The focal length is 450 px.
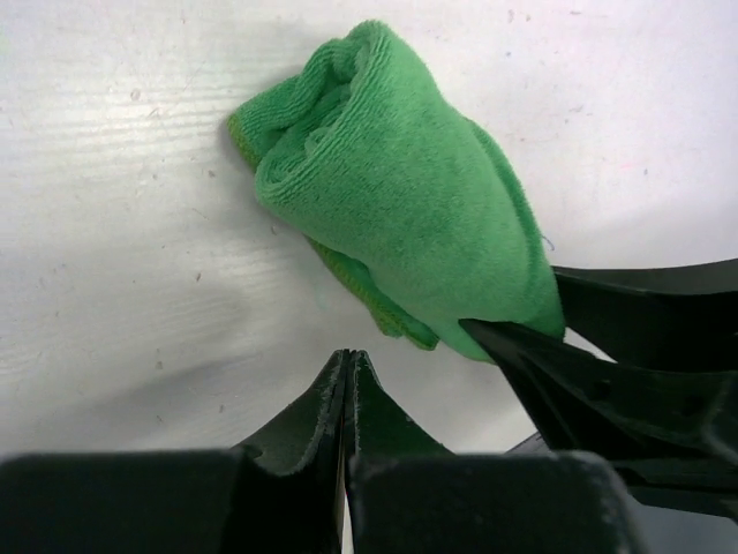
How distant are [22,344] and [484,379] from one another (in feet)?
0.750

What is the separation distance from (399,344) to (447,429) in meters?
0.069

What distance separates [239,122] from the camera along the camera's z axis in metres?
0.164

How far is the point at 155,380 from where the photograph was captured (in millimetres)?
169

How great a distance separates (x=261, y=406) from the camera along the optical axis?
19.5 centimetres

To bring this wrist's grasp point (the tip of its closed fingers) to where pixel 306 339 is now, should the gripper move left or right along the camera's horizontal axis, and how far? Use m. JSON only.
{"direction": "left", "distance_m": 0.024}

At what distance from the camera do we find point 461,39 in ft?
0.765

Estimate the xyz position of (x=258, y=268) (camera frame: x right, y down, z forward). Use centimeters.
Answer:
(-4.9, -0.5, 18.7)

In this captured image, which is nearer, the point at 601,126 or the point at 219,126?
the point at 219,126

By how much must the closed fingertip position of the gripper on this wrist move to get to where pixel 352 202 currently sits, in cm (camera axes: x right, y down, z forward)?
(0.1, -4.9, -0.9)

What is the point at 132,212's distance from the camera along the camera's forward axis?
0.158 m

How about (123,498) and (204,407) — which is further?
(204,407)

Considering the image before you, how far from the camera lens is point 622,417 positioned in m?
0.136

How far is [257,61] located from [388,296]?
109 millimetres

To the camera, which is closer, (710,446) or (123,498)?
(123,498)

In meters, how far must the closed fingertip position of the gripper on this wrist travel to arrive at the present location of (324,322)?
0.062

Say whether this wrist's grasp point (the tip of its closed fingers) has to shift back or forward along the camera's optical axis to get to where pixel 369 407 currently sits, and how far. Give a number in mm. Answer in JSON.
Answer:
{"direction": "back", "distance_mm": 54}

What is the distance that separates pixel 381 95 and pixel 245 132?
62 millimetres

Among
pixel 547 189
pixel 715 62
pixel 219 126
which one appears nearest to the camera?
pixel 219 126

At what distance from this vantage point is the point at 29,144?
0.140 m

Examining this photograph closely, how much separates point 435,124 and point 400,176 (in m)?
0.020

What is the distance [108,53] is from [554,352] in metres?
0.189

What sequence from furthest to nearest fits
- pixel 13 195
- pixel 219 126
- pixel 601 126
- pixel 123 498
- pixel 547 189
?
pixel 601 126
pixel 547 189
pixel 219 126
pixel 13 195
pixel 123 498

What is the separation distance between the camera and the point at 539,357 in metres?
0.173

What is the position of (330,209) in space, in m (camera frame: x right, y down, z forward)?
(-0.014, -0.022, 0.141)

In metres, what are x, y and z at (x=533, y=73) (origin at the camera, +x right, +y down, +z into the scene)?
(0.094, -0.124, 0.268)

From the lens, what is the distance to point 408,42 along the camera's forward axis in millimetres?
215
